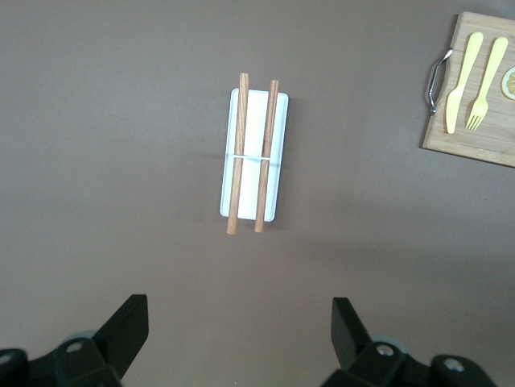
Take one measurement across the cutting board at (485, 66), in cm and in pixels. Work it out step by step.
Physical size ~ 24.0 cm
Opposite edges: (468, 156), (496, 17)
Size in pixels = sqrt((496 - 468)**2 + (156 - 17)**2) = 142 px
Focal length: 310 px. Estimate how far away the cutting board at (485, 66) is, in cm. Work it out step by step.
Depth = focal length * physical size / size in pixels = 310 * 24.0 / 142 = 52.4 cm
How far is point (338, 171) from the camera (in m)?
0.59
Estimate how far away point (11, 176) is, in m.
0.62
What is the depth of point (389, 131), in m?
0.58
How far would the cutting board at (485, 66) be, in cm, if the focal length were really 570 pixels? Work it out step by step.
Depth = focal length * physical size / size in pixels = 570 * 24.0 / 142 = 96.3 cm
